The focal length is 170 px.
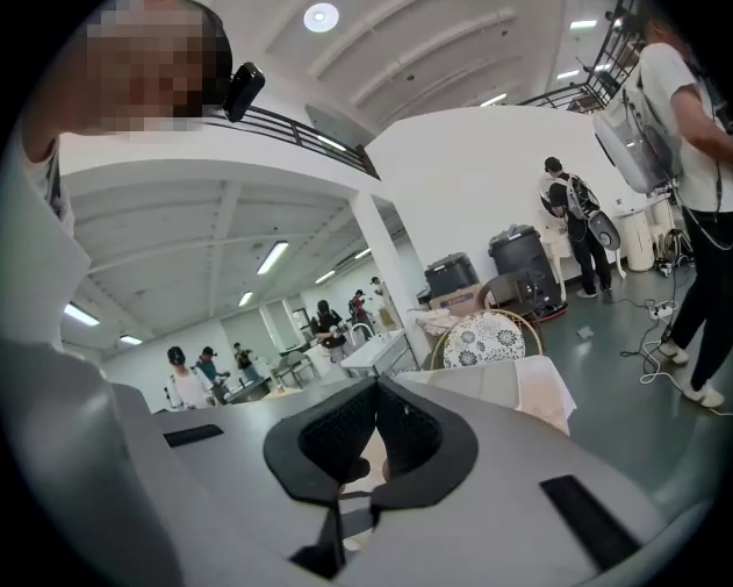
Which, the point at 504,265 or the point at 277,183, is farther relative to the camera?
the point at 504,265

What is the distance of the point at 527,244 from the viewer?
1.305 metres

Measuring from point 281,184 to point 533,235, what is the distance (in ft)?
8.000

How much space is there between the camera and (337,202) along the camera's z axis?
2520 millimetres

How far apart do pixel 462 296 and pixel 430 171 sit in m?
1.971

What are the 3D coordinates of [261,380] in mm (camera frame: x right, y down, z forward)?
(-1799, 1488, 2599)

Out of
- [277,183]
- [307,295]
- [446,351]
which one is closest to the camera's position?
[446,351]

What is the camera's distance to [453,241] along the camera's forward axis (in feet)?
7.700

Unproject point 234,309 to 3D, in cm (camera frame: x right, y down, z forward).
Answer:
(-379.2, 46.5, 438.0)

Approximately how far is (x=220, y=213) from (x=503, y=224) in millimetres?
3383

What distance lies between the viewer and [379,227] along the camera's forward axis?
6.848ft

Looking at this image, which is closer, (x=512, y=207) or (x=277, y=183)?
(x=277, y=183)

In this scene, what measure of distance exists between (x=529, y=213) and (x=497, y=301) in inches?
55.37

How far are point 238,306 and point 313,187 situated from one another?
14.470ft

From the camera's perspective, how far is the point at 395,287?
2.073m

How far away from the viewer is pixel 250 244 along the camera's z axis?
7.849 feet

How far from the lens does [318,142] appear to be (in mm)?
2075

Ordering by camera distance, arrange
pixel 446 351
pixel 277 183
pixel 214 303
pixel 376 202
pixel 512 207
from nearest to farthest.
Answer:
1. pixel 446 351
2. pixel 277 183
3. pixel 512 207
4. pixel 376 202
5. pixel 214 303

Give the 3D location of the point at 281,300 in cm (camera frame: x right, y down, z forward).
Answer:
(-252.6, 20.8, 496.7)

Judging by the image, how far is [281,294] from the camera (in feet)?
17.279

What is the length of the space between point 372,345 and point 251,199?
2105mm

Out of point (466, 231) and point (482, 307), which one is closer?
point (482, 307)

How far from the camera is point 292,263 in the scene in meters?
3.997
